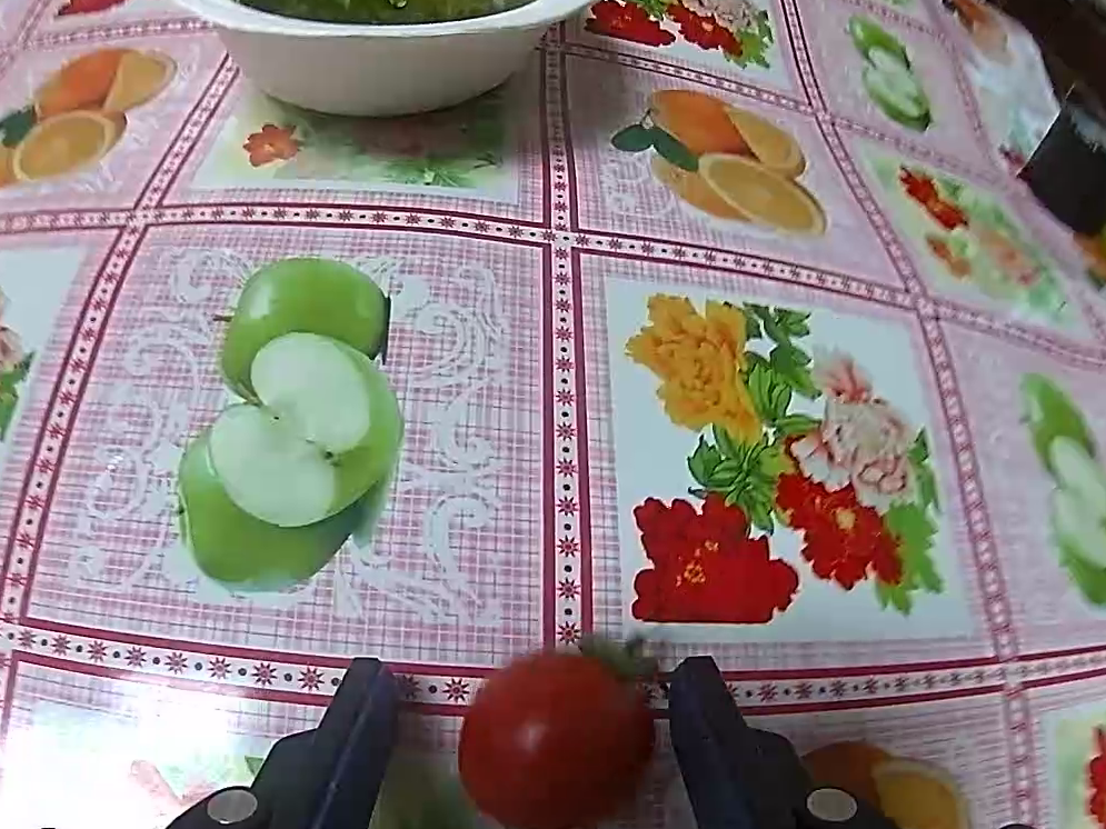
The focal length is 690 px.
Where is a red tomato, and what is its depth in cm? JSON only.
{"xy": [555, 738], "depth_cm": 10.2}
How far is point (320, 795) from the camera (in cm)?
8.0
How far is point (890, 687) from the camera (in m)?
0.142
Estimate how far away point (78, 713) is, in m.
0.111
